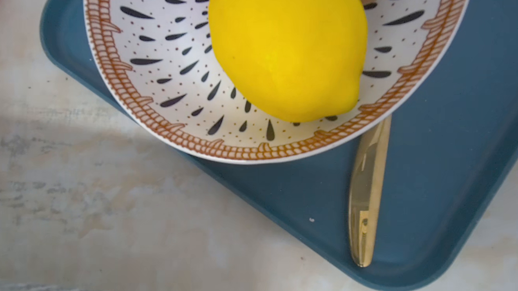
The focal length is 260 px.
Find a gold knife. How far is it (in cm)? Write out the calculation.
Location: (367, 193)
Endpoints: (349, 188), (381, 192)
Size in the image = sqrt((381 - 349)^2 + (192 - 188)^2) = 32 px
Actual size: about 1.8 cm
Distance = focal length * actual size / size in the image = 260 * 1.8 / 32 = 14.6 cm
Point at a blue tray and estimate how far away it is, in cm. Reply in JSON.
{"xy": [467, 136], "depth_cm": 15.1}
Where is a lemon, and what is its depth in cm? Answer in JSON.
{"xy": [287, 35], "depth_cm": 10.8}
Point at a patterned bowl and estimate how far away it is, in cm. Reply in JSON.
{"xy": [161, 74], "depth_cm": 16.5}
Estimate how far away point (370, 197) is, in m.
0.151
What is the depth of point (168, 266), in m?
0.175
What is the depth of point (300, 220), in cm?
16.1
